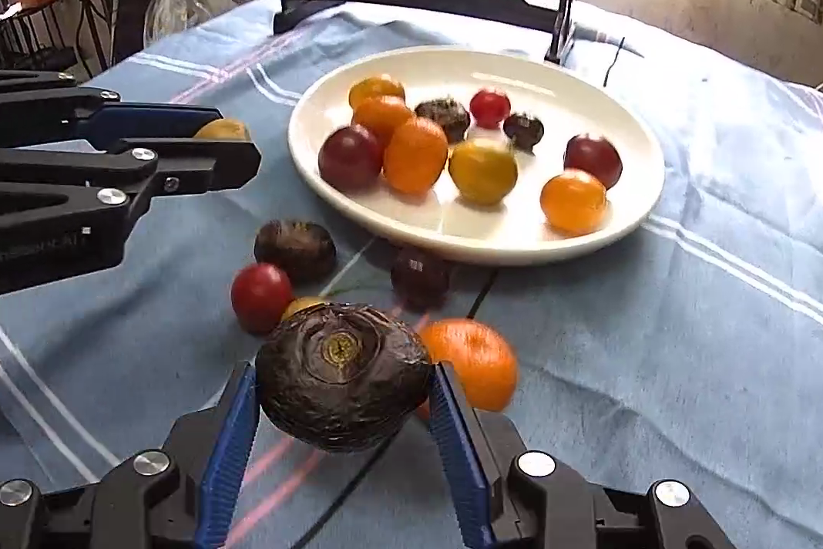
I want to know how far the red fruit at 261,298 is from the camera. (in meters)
0.218 m

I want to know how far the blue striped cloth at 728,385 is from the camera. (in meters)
0.176 m

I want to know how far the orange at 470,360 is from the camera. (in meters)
0.170 m

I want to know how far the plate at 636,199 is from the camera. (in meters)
0.245 m

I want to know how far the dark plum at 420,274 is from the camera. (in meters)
0.221 m

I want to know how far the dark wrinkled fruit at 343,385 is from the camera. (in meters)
0.112 m

